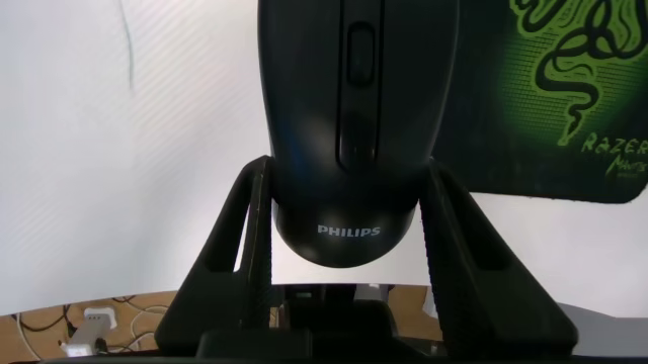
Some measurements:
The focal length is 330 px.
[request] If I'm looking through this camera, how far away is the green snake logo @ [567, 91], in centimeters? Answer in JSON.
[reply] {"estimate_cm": 27.8}
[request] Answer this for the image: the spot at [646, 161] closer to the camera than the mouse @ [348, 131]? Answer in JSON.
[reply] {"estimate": false}
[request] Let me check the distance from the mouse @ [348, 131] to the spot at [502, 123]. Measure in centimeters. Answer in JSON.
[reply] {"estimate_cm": 24.7}
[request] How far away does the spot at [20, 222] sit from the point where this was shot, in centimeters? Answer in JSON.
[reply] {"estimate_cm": 26.7}
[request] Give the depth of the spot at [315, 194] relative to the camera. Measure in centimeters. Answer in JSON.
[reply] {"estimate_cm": 10.1}
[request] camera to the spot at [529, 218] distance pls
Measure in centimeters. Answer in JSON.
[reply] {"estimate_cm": 33.3}
